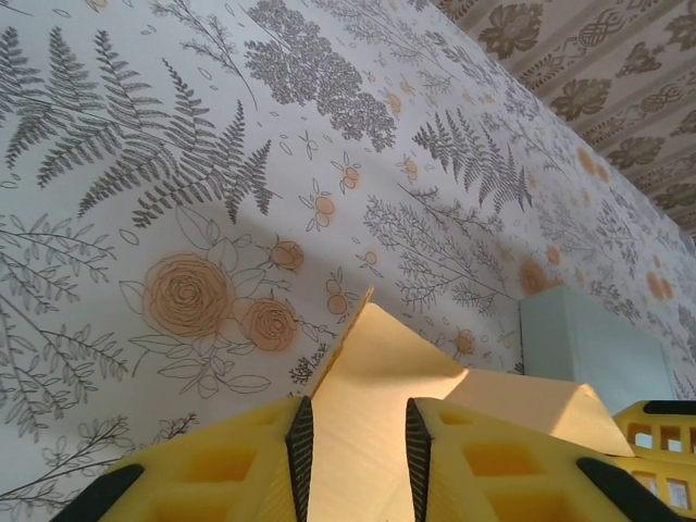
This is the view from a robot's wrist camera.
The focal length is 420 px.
Measure the straight-line distance from the point at (322,208) to the point at (166,178).
A. 0.8 in
B. 3.5 in
C. 1.7 in
D. 7.2 in

B. 3.5 in

Let me check the distance from the point at (369,51) to the point at (100,79).
A. 8.2 in
B. 13.5 in
C. 35.9 in
D. 22.0 in

A. 8.2 in

is the point at (166,178) closer than 18 in to the camera
A. Yes
B. No

A. Yes

